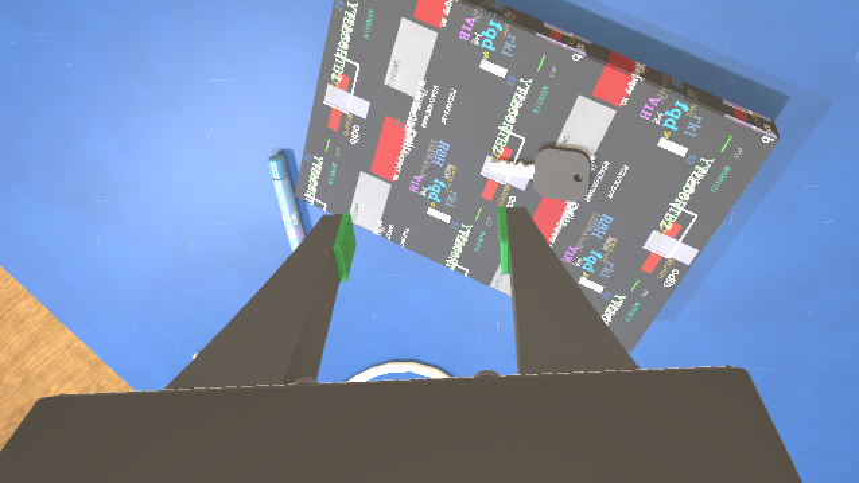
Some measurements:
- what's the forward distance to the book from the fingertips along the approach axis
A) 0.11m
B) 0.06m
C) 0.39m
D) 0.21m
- A
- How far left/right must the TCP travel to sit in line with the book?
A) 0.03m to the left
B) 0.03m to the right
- B
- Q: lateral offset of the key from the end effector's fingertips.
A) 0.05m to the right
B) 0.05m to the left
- A
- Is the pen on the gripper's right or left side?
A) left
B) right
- A
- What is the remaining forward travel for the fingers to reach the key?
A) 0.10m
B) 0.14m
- A
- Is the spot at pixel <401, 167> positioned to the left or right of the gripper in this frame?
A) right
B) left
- B
